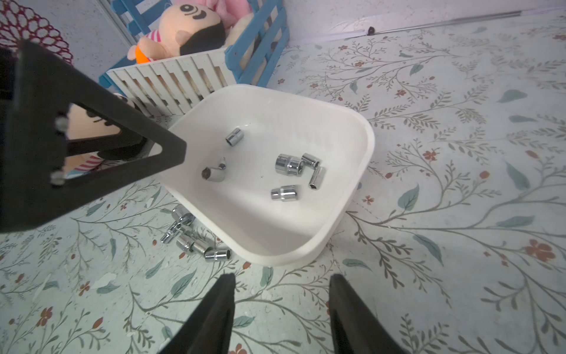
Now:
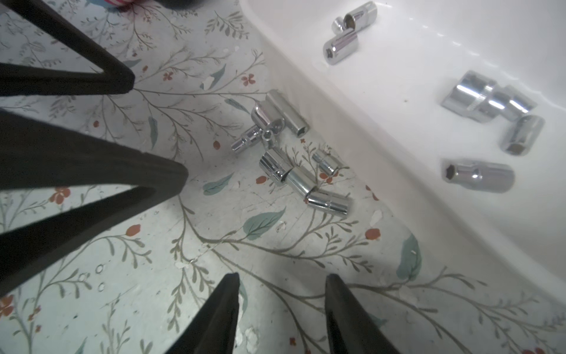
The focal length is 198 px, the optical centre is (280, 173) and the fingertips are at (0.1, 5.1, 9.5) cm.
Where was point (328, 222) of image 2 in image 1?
[222, 267]
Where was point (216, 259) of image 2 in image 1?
[153, 320]
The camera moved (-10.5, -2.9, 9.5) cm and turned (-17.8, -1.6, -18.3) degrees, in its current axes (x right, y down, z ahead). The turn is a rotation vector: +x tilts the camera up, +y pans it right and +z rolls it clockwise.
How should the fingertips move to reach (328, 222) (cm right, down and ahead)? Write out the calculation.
Same point in image 1: (222, 267)
Lens distortion: small
Corrected for the turn = (222, 267) rotated by (17.8, 1.6, 18.3) degrees = (217, 180)
Disparity in x = 217 − 328 = -111 px
Pixels from centre = 217 − 280 = -63 px
Depth = (focal length × move right − pixels from centre × move ahead) ÷ disparity = (198 × (-10.5) − (-63) × 9.5) ÷ (-111) = (-2079 − (-598.5)) ÷ (-111) = -1480.5 ÷ (-111) = 13.3 cm
Right of the camera ≈ 3.3 cm
Down from the camera ≈ 3.1 cm
Offset = (right, down, depth) − fingertips = (3.3, 3.1, 13.3) − (0.1, 5.1, 9.5) = (3.2, -2.0, 3.8) cm
Would the fingertips close on that exact spot? no
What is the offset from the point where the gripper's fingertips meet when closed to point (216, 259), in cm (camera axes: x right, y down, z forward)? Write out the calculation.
Same point in image 1: (153, 320)
Lens distortion: small
Corrected for the turn = (153, 320) rotated by (17.8, 1.6, 18.3) degrees = (151, 202)
Disparity in x = 151 − 216 = -65 px
Pixels from centre = 151 − 280 = -129 px
Depth = (focal length × move right − pixels from centre × move ahead) ÷ disparity = (198 × (-10.5) − (-129) × 9.5) ÷ (-65) = (-2079 − (-1225.5)) ÷ (-65) = -853.5 ÷ (-65) = 13.1 cm
Right of the camera ≈ -4.2 cm
Down from the camera ≈ 5.3 cm
Offset = (right, down, depth) − fingertips = (-4.2, 5.3, 13.1) − (0.1, 5.1, 9.5) = (-4.3, 0.2, 3.6) cm
Would the fingertips close on that exact spot? no
